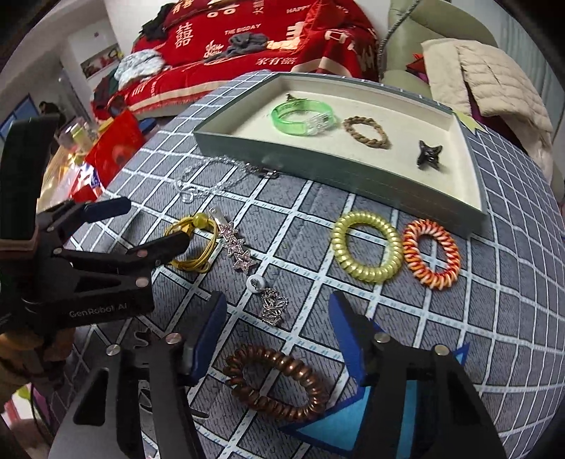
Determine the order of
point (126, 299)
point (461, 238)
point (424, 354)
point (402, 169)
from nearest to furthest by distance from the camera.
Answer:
point (424, 354)
point (126, 299)
point (461, 238)
point (402, 169)

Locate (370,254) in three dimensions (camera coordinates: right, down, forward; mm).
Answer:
(67, 9, 146)

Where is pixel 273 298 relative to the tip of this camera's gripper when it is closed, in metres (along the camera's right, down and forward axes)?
(-0.003, 0.001, 0.010)

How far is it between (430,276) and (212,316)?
13.8cm

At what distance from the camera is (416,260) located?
0.418ft

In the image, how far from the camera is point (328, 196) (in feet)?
0.582

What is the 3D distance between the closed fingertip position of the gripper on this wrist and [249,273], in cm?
3.4

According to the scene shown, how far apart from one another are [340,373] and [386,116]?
308 mm

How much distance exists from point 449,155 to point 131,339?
38.7 centimetres

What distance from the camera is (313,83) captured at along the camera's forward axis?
0.921 ft

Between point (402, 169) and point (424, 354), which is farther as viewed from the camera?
point (402, 169)

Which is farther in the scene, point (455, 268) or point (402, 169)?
point (402, 169)

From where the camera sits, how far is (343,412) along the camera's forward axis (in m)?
0.095

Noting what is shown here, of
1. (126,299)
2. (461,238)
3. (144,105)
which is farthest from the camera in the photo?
(144,105)

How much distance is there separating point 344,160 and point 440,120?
9.28 inches

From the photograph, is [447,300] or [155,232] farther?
[155,232]

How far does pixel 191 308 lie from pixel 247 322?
4.3 cm

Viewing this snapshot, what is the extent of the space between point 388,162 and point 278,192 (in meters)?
0.117

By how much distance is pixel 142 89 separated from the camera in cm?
117.1

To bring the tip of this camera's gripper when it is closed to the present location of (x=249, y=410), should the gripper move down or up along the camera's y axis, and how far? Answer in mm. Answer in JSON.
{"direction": "down", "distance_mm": 67}

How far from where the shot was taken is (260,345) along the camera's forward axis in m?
0.125

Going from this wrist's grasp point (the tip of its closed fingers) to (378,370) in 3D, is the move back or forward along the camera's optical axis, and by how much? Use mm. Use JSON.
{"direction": "back", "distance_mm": 69}

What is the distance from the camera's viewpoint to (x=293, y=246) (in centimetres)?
15.7

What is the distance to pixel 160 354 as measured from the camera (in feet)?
0.208

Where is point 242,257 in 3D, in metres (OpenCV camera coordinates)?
(-0.024, 0.012, 0.152)

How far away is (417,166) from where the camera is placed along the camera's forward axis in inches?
7.20

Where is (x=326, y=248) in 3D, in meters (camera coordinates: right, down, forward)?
(0.036, 0.005, 0.153)
